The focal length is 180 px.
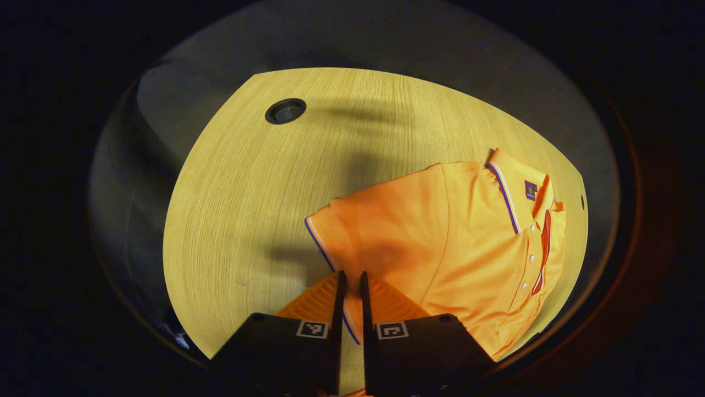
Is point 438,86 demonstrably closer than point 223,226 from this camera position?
No

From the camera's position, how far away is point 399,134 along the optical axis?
0.592ft

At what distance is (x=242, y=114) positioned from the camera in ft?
0.63

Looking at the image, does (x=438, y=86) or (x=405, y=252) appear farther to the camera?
(x=438, y=86)

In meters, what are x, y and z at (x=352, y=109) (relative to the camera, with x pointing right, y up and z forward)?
(0.001, 0.128, 0.190)

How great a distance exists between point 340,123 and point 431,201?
0.453 ft

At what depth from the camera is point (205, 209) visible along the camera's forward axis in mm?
157

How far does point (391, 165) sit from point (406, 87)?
0.17 metres

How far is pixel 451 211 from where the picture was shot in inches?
6.06

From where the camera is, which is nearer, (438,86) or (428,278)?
(428,278)

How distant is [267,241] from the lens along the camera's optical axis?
5.91 inches

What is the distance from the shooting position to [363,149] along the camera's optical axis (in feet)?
0.57

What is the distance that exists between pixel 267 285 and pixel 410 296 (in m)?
0.14

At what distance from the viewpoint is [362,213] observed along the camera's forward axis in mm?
154

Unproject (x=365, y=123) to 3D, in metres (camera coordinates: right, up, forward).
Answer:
(0.016, 0.101, 0.184)

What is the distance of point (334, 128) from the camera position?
0.18 meters

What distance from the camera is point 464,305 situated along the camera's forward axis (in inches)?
4.91

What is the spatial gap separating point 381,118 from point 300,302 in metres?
0.22

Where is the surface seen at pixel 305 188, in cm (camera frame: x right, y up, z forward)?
(-4.4, 1.3, 16.3)

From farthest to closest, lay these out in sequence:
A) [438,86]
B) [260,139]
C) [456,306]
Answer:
[438,86] → [260,139] → [456,306]

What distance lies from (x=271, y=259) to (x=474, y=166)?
0.24 m

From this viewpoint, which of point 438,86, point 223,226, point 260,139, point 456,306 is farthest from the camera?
point 438,86

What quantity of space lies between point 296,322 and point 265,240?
107 mm
